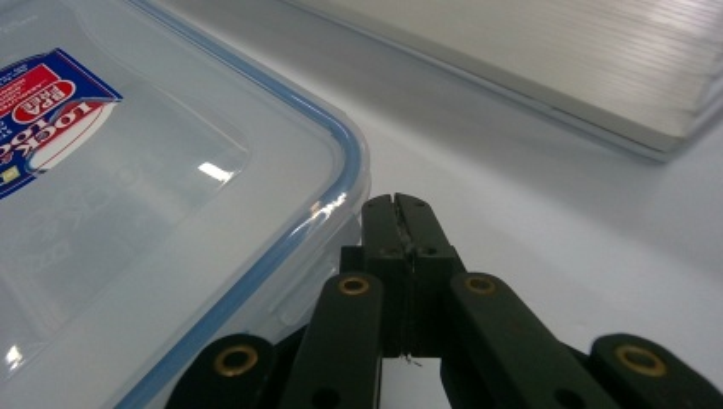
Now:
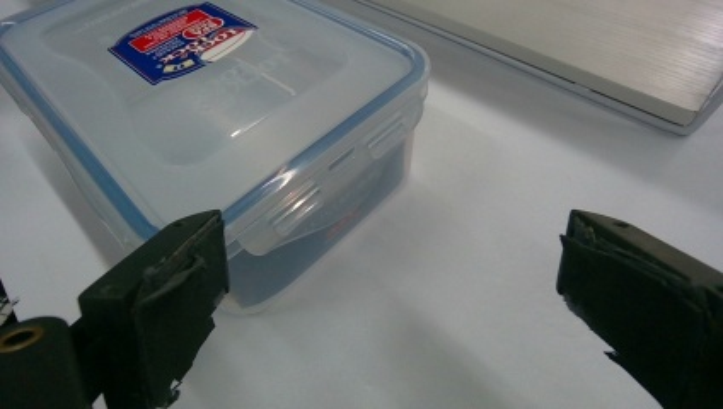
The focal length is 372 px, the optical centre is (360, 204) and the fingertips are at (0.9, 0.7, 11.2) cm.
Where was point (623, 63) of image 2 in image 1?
[588, 70]
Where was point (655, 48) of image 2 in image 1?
[627, 44]
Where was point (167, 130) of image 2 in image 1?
out of view
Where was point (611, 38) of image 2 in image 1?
[573, 32]
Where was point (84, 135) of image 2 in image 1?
out of view
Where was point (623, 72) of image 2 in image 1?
[589, 83]
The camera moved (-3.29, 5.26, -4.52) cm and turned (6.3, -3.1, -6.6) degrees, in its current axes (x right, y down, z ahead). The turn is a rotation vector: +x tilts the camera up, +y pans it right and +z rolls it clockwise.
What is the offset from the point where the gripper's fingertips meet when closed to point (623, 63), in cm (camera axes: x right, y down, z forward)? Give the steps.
Same point in image 1: (588, 70)
Lens distortion: small
With the camera's turn undone = (588, 70) rotated by (-6.3, 3.1, 6.6) degrees = (621, 139)
Disparity in y = 139 - 63 = 76 px
Pixels from centre = 139 - 204 = -65 px
Depth = (focal length × move down - pixels from centre × move ahead) / disparity = (372 × 5.26 - (-65) × (-4.52)) / 76 = (1956.72 - 293.8) / 76 = 1662.92 / 76 = 21.9 cm
Right of the camera ≈ 15.6 cm
Down from the camera ≈ -8.4 cm
From the fingertips = (right, down, depth) - fingertips = (15.6, -8.4, 21.9) - (0.9, 0.7, 11.2) = (14.7, -9.1, 10.7) cm
If I closed now, would that point be between the fingertips? no
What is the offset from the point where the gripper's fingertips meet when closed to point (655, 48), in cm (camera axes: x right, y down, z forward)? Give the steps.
Same point in image 1: (627, 44)
Lens distortion: small
With the camera's turn undone = (627, 44) rotated by (-6.3, 3.1, 6.6) degrees = (663, 117)
Disparity in y = 117 - 48 = 69 px
Pixels from centre = 117 - 204 = -87 px
Depth = (focal length × move down - pixels from centre × move ahead) / disparity = (372 × 5.26 - (-87) × (-4.52)) / 69 = (1956.72 - 393.24) / 69 = 1563.48 / 69 = 22.7 cm
Right of the camera ≈ 18.2 cm
Down from the camera ≈ -9.6 cm
From the fingertips = (right, down, depth) - fingertips = (18.2, -9.6, 22.7) - (0.9, 0.7, 11.2) = (17.3, -10.3, 11.5) cm
If I closed now, would that point be between the fingertips? no
